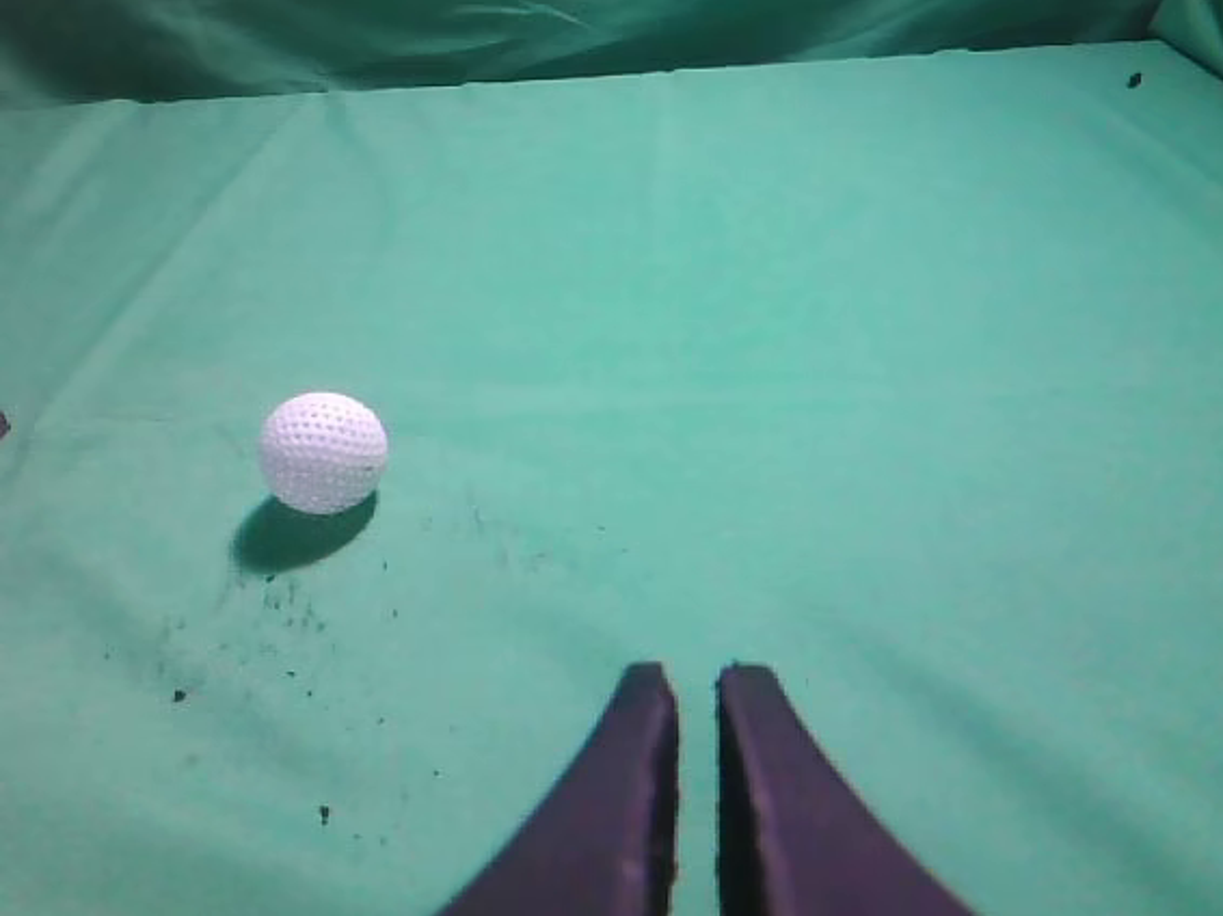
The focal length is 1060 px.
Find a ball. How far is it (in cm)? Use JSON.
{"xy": [325, 443], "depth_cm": 33.6}
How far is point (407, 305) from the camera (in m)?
0.468
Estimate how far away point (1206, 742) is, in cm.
26.4
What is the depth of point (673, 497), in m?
0.352
